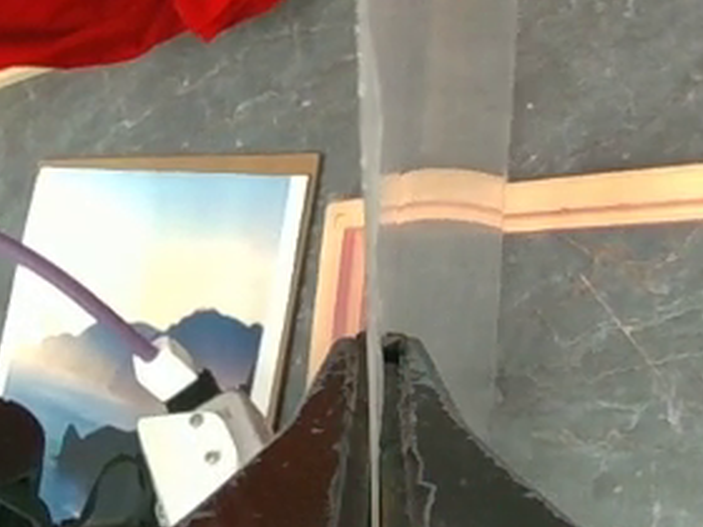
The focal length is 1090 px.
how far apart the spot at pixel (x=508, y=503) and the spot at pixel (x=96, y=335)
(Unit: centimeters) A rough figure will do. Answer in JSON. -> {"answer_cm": 68}
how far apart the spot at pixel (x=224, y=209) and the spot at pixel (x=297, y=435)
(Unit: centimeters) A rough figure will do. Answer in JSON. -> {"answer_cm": 58}
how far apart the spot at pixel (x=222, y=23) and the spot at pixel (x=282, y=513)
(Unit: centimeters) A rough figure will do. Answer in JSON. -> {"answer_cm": 56}
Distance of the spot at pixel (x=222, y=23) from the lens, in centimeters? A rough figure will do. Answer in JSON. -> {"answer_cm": 62}
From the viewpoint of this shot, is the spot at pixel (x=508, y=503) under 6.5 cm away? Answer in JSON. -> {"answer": false}
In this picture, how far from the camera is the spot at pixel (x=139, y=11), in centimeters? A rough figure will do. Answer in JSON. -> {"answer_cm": 62}
